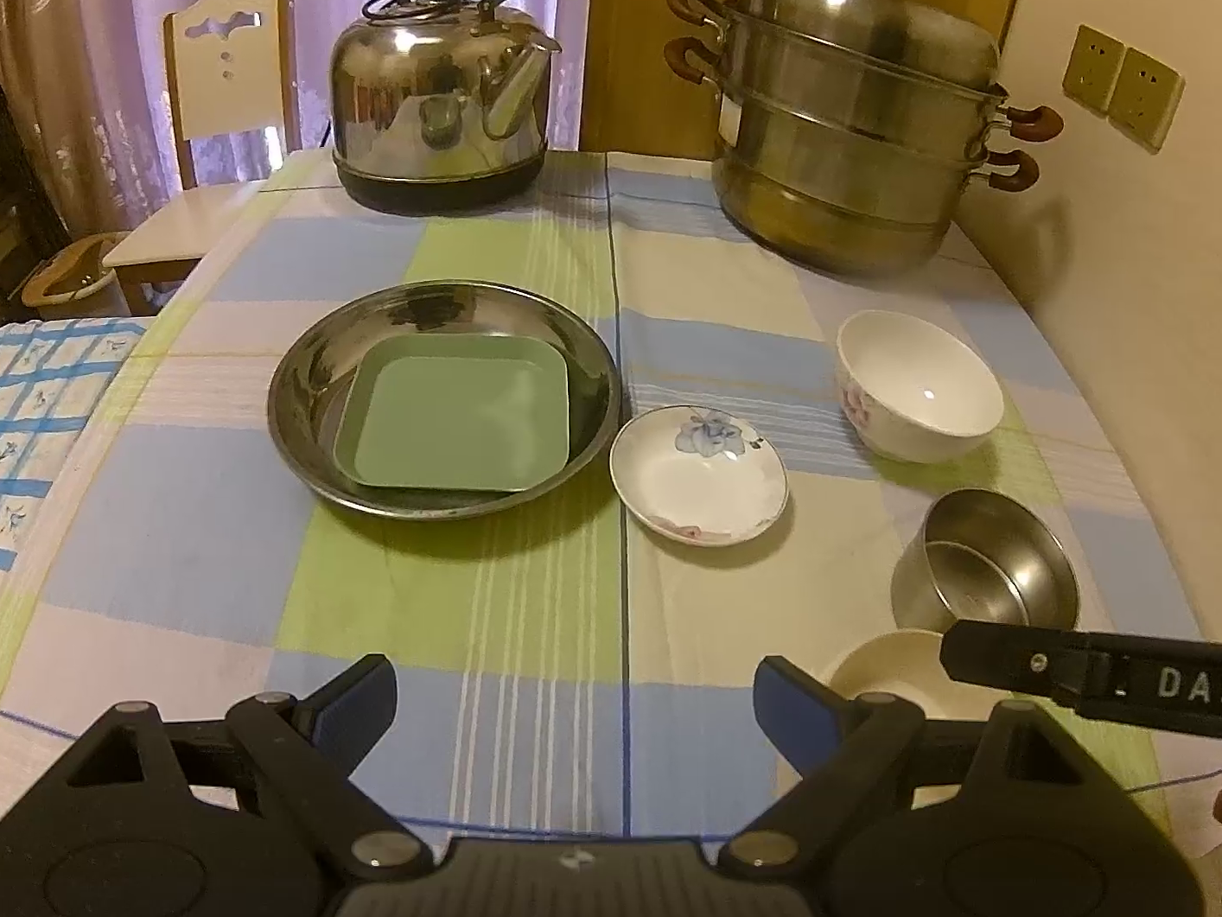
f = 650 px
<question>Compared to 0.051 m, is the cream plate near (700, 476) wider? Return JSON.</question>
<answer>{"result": true}</answer>
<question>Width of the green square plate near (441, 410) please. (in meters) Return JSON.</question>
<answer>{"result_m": 0.143}</answer>
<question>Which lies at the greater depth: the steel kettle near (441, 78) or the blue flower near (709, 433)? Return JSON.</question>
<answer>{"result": "steel kettle"}</answer>
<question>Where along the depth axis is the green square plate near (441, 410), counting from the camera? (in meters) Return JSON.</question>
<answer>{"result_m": 0.403}</answer>
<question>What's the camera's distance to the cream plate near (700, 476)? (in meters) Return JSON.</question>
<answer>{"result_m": 0.386}</answer>
